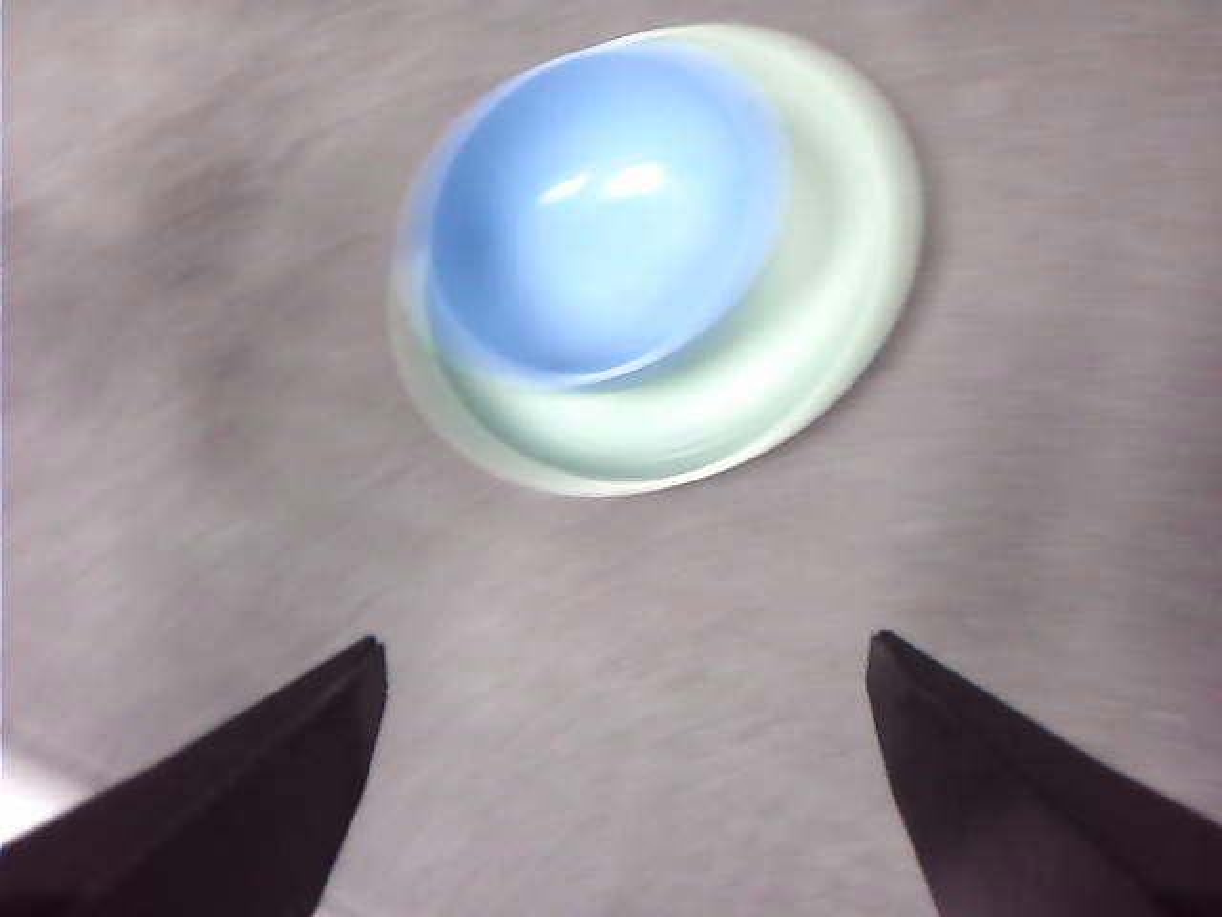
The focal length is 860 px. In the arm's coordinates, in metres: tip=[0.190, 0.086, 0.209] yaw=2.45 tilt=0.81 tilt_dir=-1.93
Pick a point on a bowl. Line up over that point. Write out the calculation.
Bowl: at (602, 213)
Spot straight below the gripper: (805, 744)
Offset right in the picture ≈ -0.071 m
Offset up in the picture ≈ 0.224 m
Picture right, in the arm's axes = (cos(yaw), sin(yaw)) = (cos(2.45), sin(2.45)) = (-0.770, 0.638)
Picture up, in the arm's axes = (-sin(yaw), cos(yaw)) = (-0.638, -0.770)
Move = offset right × picture right + offset up × picture up = -0.071 × (-0.770, 0.638) + 0.224 × (-0.638, -0.770) = (-0.088, -0.218) m
New position = tip + move = (0.190, 0.086) + (-0.088, -0.218) = (0.102, -0.132) m
Length of the move = √((-0.088)² + (-0.218)²) = 0.235 m
Lined up before moving (within 0.02 m)? 0.235 ≥ 0.02, so no
